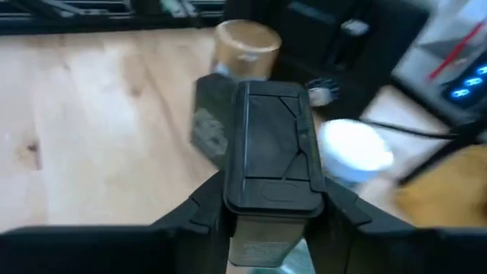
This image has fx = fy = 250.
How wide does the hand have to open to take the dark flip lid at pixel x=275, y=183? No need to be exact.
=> 0.03 m.
